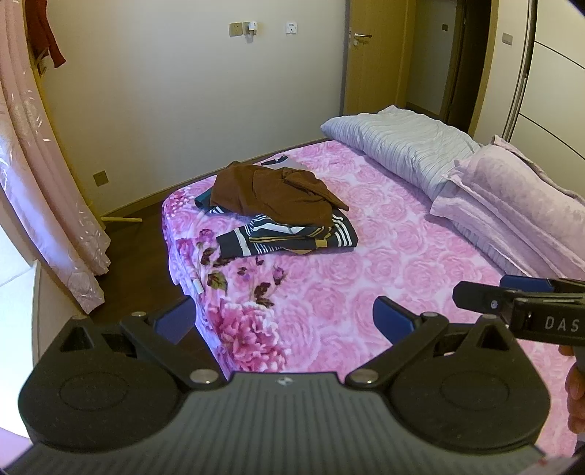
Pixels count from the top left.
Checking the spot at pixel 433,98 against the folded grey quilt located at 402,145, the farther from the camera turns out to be the spot at pixel 433,98.
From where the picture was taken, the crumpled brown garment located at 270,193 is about 80.8 cm away.
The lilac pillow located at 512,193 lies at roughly 59.8 cm from the camera.
